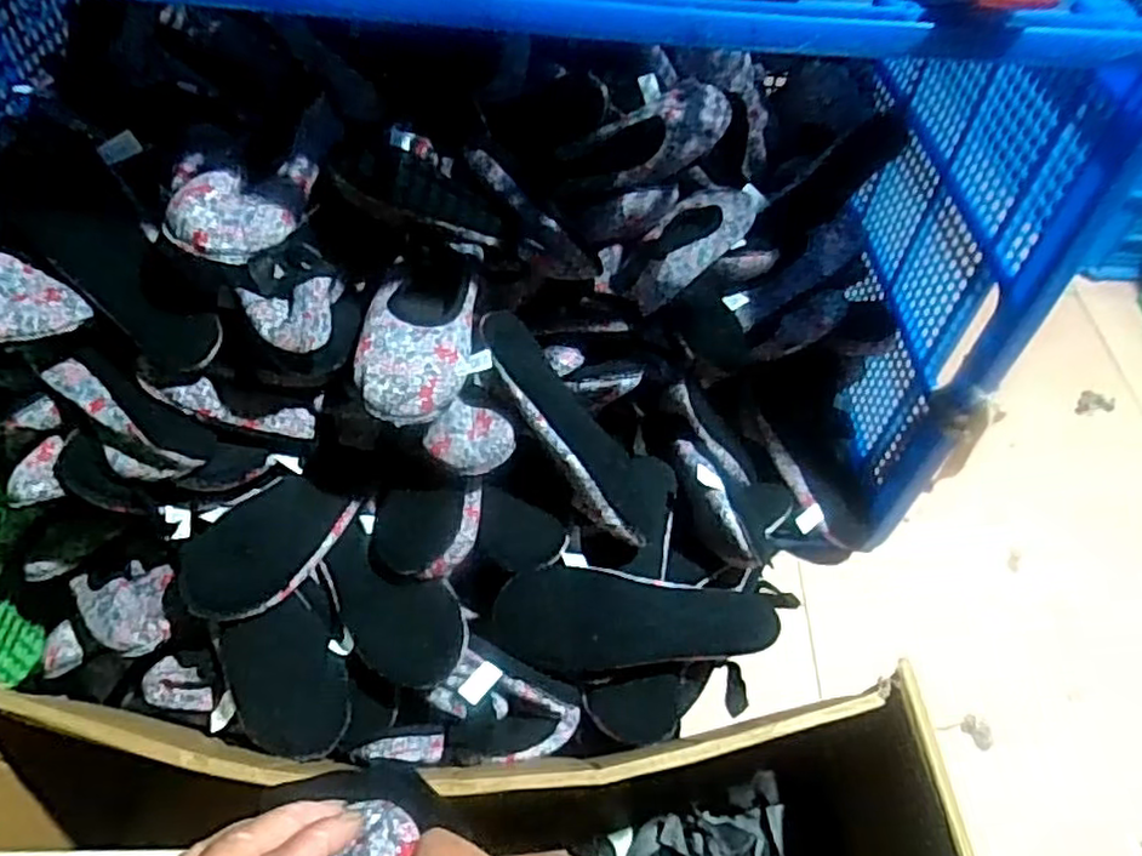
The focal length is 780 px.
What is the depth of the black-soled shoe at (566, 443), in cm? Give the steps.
Edges: (493, 311), (647, 544)
Actual size across the line of sight ≈ 26.5 cm
Size in pixels = √((647 - 493)² + (544 - 311)²) = 279 px
Depth = focal length × actual size / size in pixels = 780 × 26.5 / 279 = 74.1 cm
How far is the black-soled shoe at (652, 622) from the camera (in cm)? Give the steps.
Edges: (490, 615), (778, 636)
Actual size across the line of sight ≈ 26.8 cm
Size in pixels = √((778 - 490)² + (636 - 615)²) = 289 px
Depth = focal length × actual size / size in pixels = 780 × 26.8 / 289 = 72.3 cm
